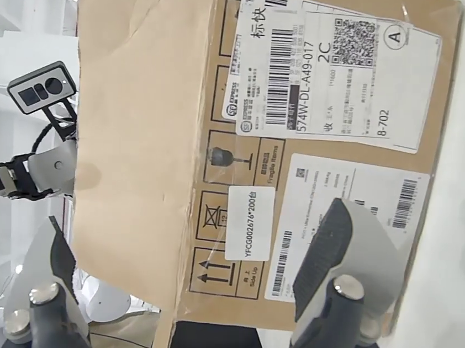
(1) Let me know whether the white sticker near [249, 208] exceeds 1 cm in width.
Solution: Yes.
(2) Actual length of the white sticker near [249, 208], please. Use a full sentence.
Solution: The longest visible dimension of the white sticker near [249, 208] is 5.1 cm.
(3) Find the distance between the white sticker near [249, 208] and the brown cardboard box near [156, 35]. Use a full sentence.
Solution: The vector from the white sticker near [249, 208] to the brown cardboard box near [156, 35] has a length of 13.0 cm.
